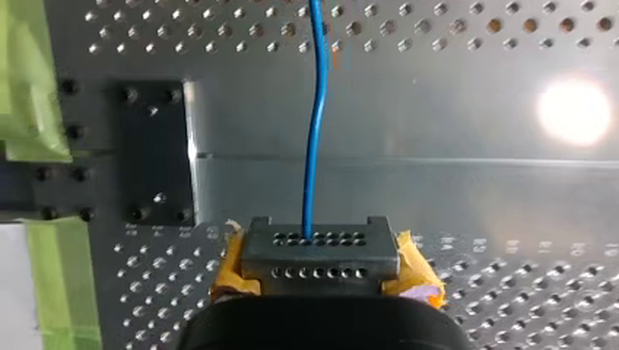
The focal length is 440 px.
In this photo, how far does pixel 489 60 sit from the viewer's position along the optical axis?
0.850 feet

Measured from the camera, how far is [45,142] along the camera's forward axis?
0.306 m

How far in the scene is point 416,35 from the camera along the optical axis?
26.1 cm

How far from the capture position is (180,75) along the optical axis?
0.934ft

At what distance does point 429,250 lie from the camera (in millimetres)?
290

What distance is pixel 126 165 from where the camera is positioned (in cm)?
30.2

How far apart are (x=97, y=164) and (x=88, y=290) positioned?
99 millimetres

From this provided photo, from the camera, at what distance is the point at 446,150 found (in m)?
0.274

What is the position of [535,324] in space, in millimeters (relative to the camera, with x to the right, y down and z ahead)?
(148, 91, 292)

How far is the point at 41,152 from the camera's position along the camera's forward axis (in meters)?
0.309

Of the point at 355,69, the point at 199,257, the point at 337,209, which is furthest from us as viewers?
the point at 199,257

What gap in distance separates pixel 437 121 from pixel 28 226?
0.300 metres

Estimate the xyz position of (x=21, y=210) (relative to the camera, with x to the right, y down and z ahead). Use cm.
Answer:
(-21.3, 1.7, 32.4)

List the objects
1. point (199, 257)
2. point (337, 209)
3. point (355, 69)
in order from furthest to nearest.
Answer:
point (199, 257) → point (337, 209) → point (355, 69)

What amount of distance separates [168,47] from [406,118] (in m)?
0.158

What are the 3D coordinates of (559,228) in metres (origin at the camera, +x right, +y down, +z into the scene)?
(0.155, 0.026, 0.276)

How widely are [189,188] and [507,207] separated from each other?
8.16 inches

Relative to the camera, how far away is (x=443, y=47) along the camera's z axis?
0.261 m

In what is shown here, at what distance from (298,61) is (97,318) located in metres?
0.244

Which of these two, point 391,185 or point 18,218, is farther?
point 18,218

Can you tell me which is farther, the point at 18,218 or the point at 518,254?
the point at 18,218

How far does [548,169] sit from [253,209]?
7.41 inches

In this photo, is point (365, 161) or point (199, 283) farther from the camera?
point (199, 283)
